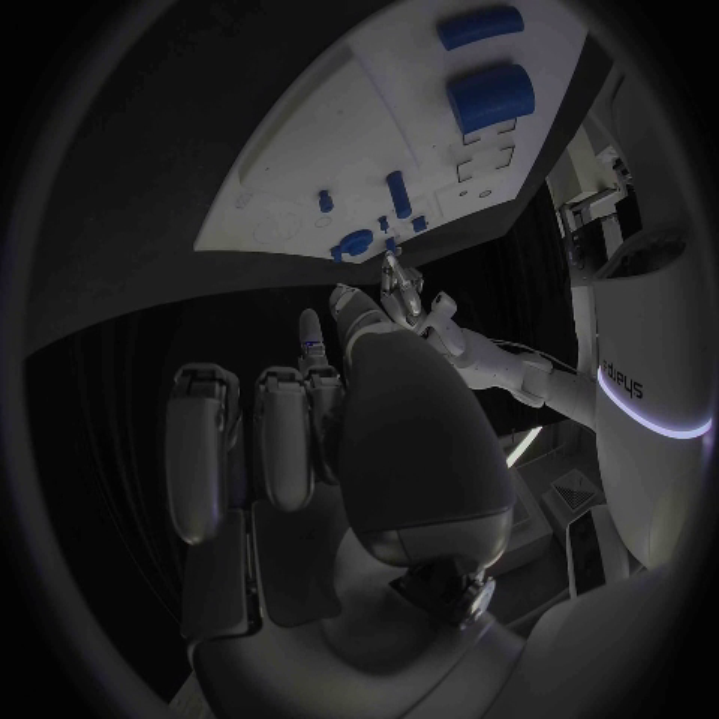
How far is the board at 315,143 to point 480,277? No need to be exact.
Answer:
1348 mm.
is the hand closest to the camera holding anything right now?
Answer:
No, it doesn't appear to be holding anything.
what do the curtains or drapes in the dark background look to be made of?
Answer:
They look like dark fabric.
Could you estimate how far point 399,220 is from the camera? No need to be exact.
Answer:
310 mm.
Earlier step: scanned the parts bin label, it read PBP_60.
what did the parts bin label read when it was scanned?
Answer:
PBP_60
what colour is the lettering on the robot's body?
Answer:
Black or dark grey
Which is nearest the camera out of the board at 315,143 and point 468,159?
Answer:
The board at 315,143.
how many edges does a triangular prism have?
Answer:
A triangular prism has nine edges.
